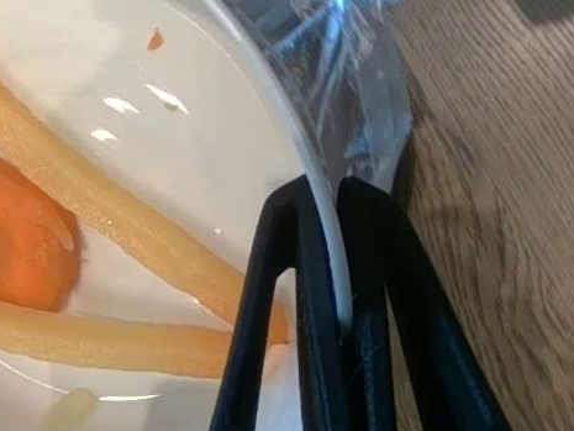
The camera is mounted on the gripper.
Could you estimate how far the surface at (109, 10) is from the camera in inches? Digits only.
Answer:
5.2
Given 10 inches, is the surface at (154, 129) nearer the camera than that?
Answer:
yes
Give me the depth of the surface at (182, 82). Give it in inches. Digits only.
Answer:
5.2
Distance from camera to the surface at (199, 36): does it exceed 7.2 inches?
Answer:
no
